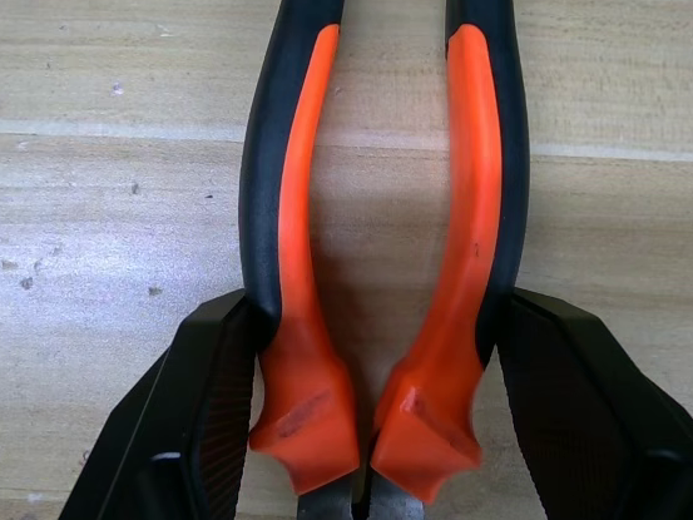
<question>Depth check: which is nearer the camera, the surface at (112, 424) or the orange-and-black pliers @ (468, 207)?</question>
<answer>The surface at (112, 424) is closer.</answer>
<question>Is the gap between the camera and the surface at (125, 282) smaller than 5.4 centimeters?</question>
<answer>No.</answer>
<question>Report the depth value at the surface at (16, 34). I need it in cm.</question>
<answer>It's roughly 11.4 centimeters from the lens.</answer>
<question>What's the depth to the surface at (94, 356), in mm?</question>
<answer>I'd estimate 106 millimeters.</answer>
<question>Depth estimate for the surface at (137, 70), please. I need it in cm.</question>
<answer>11.4 centimeters or so.</answer>
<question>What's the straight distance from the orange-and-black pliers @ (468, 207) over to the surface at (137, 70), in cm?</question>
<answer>I get 8.3 centimeters.</answer>
